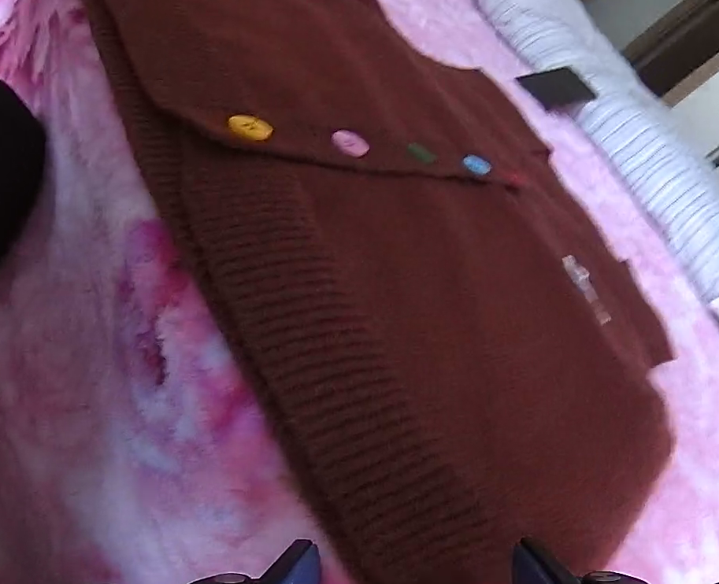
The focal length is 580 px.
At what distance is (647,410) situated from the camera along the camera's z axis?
1.066 ft

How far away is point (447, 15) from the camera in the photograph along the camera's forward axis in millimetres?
789

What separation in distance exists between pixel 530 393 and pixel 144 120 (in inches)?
7.84

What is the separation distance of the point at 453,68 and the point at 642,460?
0.425 meters

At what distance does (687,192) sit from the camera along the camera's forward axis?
32.48 inches

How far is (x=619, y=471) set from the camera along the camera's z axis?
269mm

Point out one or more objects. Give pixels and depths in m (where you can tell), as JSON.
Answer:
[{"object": "brown cardigan", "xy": [389, 275], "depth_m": 0.243}, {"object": "pink floral bedspread", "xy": [105, 416]}]

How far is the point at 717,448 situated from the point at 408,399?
41.5cm

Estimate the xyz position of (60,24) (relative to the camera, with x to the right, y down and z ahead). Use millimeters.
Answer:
(-149, -141, 251)

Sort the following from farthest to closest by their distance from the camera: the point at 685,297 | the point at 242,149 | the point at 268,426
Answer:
the point at 685,297, the point at 242,149, the point at 268,426

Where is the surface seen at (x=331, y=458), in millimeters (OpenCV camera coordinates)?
(-9, 49, 171)

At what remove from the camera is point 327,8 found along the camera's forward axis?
16.28 inches

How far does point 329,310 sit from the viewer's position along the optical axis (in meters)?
0.205

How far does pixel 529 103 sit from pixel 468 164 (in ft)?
1.493

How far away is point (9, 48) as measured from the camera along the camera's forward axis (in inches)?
11.18

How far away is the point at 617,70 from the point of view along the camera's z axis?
3.360 feet

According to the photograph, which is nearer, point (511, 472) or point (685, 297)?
point (511, 472)
